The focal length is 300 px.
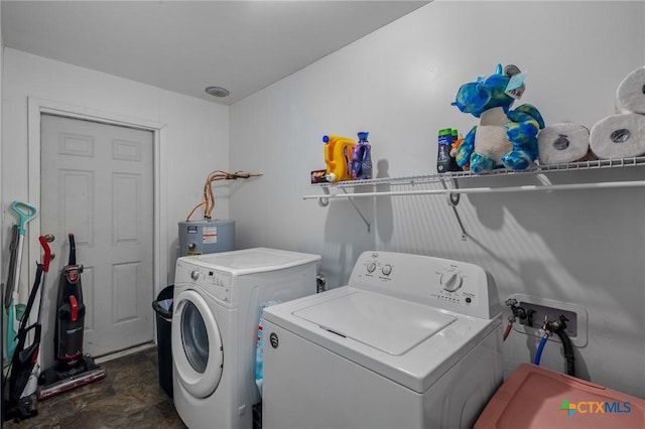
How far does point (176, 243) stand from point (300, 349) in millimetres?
2178

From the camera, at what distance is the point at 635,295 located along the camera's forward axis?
41.3 inches

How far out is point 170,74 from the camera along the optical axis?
7.86ft

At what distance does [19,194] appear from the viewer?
2.04 m

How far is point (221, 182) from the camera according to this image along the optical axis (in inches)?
121

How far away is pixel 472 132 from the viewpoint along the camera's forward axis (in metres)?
1.20

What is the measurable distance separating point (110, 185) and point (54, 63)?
93 centimetres

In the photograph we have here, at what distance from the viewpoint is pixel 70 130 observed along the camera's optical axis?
2311 millimetres

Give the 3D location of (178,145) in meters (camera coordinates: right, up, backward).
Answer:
(-1.33, 0.64, -2.80)

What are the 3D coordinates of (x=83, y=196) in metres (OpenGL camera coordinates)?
(-1.88, 0.14, -2.37)

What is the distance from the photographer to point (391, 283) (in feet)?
4.62

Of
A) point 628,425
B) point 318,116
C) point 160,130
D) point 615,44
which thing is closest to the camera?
point 628,425

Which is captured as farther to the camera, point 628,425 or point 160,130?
point 160,130

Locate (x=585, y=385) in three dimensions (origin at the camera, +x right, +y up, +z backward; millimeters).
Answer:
(882, -574, -1013)

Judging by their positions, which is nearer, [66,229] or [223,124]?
[66,229]

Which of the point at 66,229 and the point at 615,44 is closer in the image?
the point at 615,44

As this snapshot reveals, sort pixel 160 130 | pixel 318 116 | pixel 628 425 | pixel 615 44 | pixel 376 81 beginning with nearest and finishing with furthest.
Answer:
pixel 628 425
pixel 615 44
pixel 376 81
pixel 318 116
pixel 160 130

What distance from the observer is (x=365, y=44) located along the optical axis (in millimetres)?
1890

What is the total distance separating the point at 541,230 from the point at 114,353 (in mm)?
3147

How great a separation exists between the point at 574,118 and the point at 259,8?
5.17 feet

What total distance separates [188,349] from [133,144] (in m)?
1.85

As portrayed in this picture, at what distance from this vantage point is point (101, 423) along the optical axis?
1.76m

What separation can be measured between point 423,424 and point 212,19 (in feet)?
6.86
